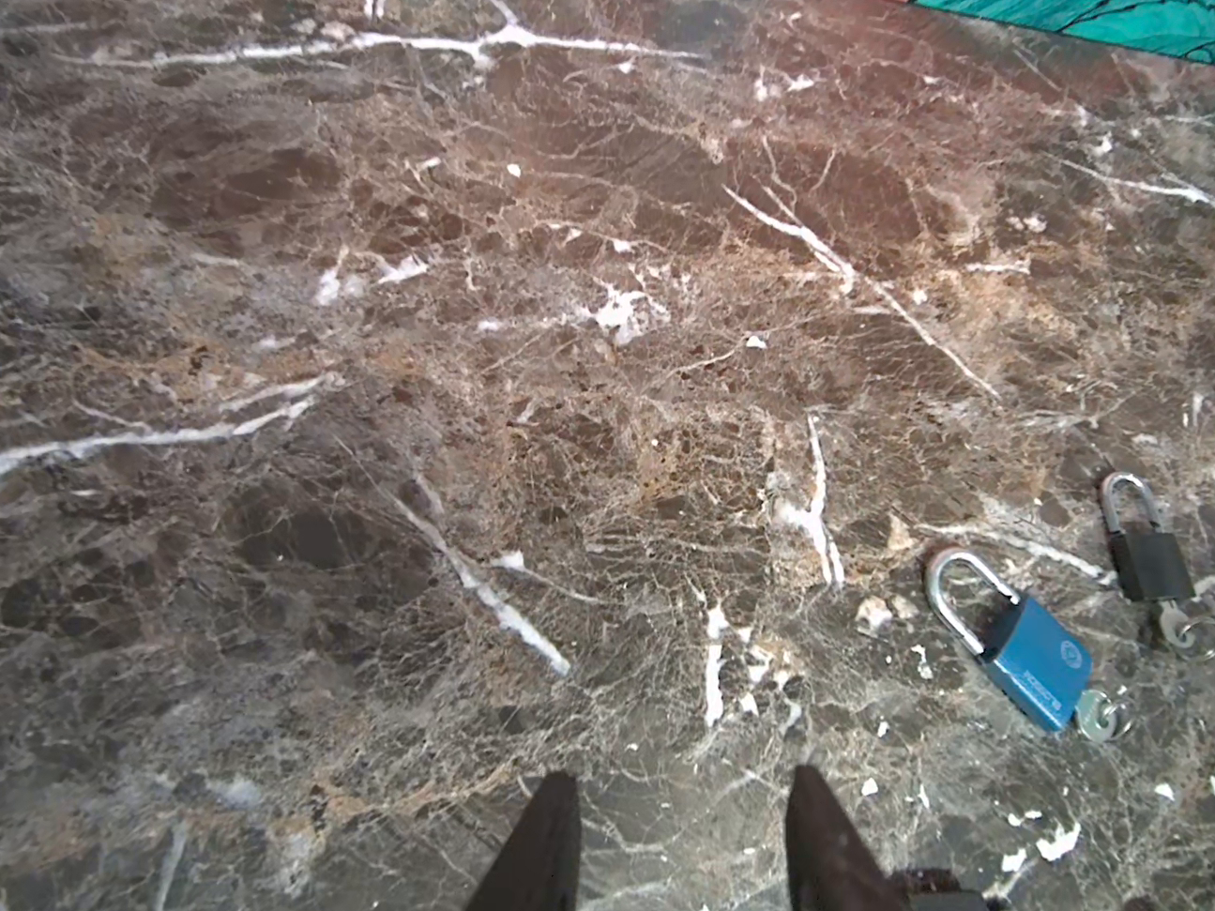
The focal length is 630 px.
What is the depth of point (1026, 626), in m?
0.26
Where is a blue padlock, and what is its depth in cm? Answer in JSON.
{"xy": [1040, 664], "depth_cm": 25.0}
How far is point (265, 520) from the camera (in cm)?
21.6
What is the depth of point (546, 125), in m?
0.31
